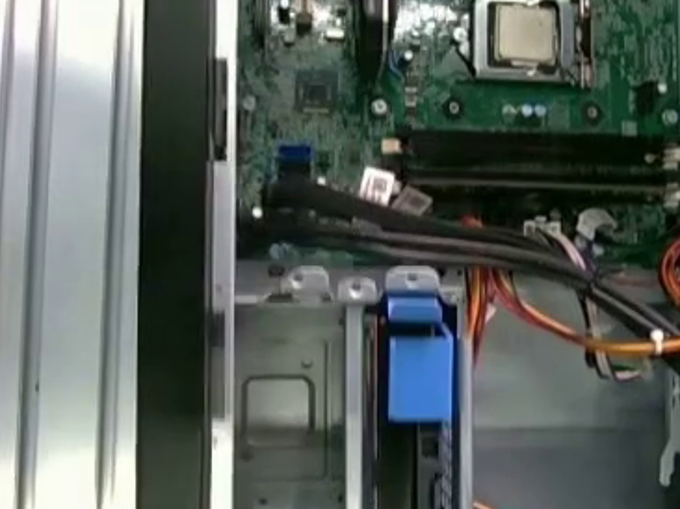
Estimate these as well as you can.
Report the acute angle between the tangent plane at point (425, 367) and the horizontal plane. 3°
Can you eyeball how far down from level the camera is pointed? 85°
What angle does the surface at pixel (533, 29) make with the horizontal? 3°
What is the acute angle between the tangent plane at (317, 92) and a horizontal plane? 0°
